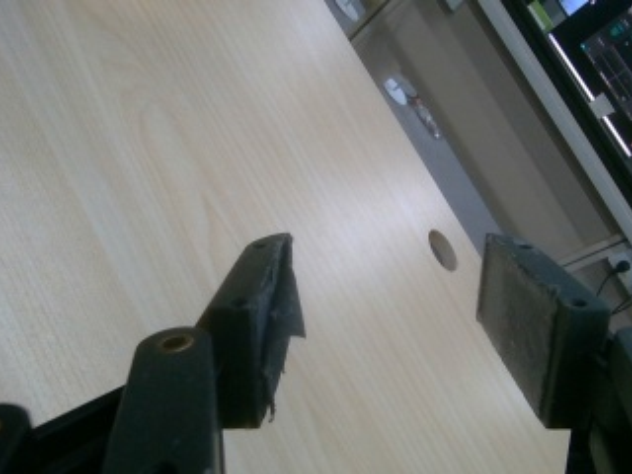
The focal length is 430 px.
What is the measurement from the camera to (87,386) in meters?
0.179

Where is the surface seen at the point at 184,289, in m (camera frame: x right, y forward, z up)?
(-0.068, 0.228, -0.027)

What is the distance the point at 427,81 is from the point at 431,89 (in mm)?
39

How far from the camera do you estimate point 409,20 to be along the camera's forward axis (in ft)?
5.969

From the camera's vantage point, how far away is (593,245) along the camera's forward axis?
155.9 centimetres

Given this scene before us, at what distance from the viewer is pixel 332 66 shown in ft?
1.563

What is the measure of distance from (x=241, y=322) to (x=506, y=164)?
5.971ft

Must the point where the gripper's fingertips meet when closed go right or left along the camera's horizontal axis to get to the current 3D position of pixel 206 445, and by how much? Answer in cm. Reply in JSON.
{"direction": "left", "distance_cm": 2.9}

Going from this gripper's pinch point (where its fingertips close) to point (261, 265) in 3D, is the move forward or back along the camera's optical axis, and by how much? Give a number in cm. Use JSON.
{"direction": "back", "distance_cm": 2.6}

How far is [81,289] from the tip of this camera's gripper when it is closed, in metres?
0.146

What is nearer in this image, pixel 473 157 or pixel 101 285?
pixel 101 285

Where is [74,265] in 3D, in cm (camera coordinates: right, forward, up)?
(-10.7, 19.8, -1.3)

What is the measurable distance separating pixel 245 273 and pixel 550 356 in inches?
2.23

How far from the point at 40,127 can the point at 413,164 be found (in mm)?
387

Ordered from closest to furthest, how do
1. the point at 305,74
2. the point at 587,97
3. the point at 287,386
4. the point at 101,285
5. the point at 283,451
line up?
the point at 101,285 → the point at 283,451 → the point at 287,386 → the point at 305,74 → the point at 587,97

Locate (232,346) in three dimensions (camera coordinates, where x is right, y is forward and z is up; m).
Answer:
(-0.013, 0.070, -0.018)

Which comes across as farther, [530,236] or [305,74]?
[530,236]

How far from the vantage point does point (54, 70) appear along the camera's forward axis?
0.775 feet

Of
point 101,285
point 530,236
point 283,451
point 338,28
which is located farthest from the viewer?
point 530,236

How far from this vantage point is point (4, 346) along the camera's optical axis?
16.8 cm

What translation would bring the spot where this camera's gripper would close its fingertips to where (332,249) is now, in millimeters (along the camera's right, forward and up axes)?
(-4, 217, -3)

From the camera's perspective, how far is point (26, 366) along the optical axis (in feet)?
0.555

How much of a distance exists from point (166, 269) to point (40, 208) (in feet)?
0.201

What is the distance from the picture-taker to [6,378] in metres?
0.163

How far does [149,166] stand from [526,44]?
1.445 meters

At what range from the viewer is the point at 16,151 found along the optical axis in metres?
0.204

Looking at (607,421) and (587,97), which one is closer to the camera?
(607,421)
